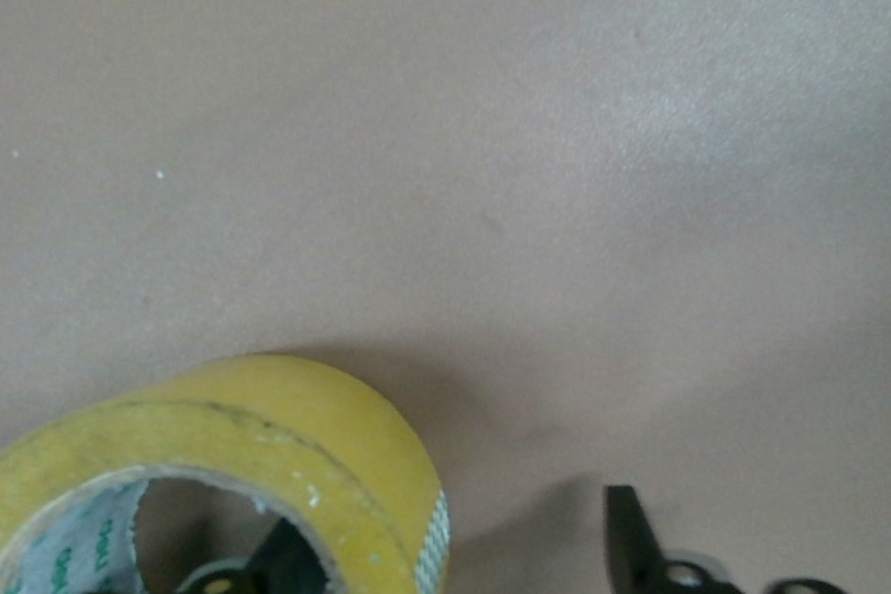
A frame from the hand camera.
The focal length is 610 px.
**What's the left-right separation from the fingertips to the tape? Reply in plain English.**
With respect to the gripper tips, the lateral displacement of the tape is 0.036 metres left.

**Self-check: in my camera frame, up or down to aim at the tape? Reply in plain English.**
In image space, the end effector points at the tape after moving up.

